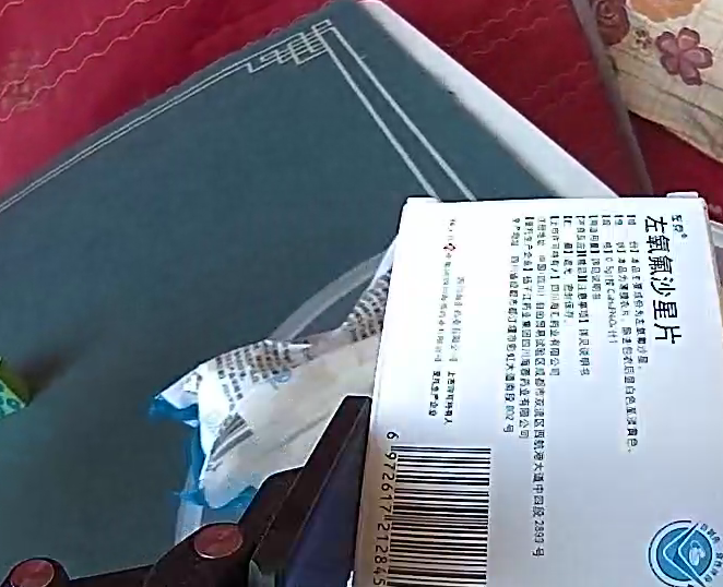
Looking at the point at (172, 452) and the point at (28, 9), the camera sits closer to the point at (172, 452).
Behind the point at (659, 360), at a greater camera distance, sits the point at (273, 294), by 23.4 cm.
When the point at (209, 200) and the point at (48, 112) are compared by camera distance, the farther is the point at (48, 112).
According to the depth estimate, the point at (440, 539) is 9.9 cm from the camera.
